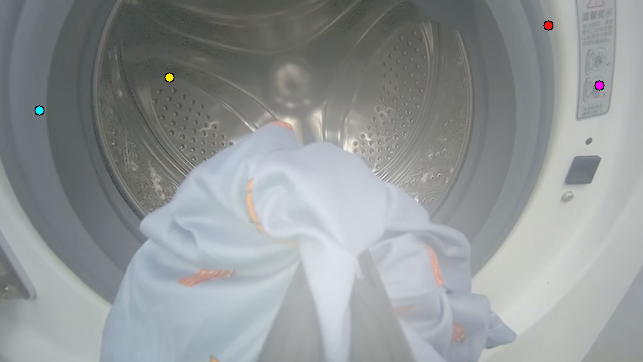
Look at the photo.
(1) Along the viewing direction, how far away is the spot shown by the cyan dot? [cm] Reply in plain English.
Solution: Looks like 16.1 centimeters.
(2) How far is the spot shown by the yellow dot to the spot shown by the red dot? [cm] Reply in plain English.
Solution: They're about 46.9 centimeters apart.
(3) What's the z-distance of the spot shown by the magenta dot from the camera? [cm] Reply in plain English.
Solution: Estimated at 18.8 centimeters.
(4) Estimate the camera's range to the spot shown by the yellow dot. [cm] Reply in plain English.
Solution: Looks like 47.5 centimeters.
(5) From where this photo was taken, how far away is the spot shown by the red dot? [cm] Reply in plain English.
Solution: 16.8 centimeters.
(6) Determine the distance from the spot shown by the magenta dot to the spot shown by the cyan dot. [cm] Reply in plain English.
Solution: Best guess: 31.8 centimeters.
